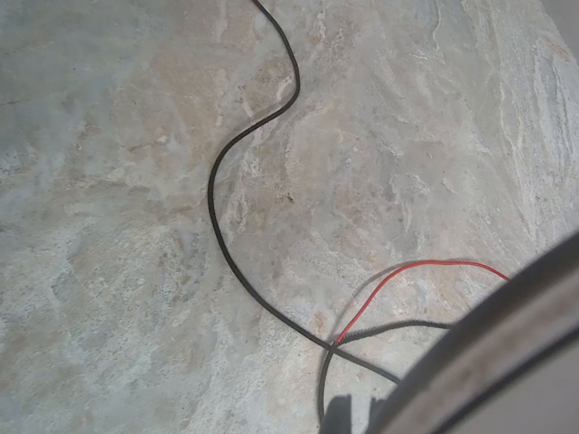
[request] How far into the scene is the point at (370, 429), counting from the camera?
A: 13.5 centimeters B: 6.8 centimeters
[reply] B
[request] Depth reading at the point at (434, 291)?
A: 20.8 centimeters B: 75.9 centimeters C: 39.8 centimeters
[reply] C
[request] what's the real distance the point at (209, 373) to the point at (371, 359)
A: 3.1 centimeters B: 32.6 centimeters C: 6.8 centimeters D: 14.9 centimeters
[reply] D
